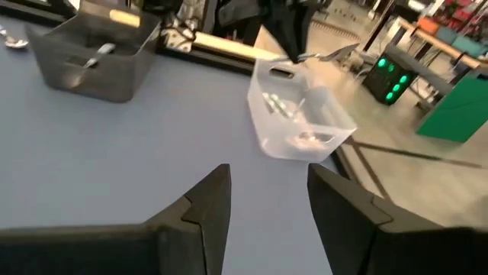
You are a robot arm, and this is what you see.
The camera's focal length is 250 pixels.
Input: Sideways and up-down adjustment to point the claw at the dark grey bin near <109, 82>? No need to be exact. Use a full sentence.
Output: To aim the arm at the dark grey bin near <109, 82>, jog it 8 inches left and 0 inches up.
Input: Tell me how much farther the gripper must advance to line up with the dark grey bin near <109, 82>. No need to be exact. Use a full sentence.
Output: The fingertips would draw level with the dark grey bin near <109, 82> after a forward move of 10 inches.
